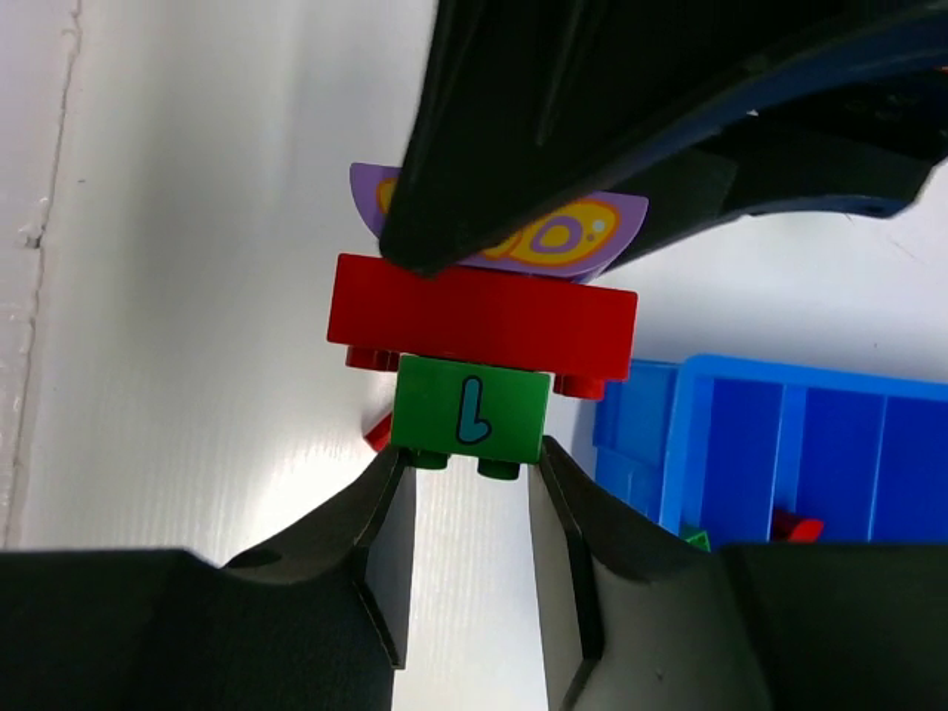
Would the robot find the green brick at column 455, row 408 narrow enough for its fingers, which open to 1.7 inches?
yes

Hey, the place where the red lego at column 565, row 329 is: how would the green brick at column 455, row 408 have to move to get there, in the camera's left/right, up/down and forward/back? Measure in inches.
right 0.9 inches; up 0.6 inches; back 0.0 inches

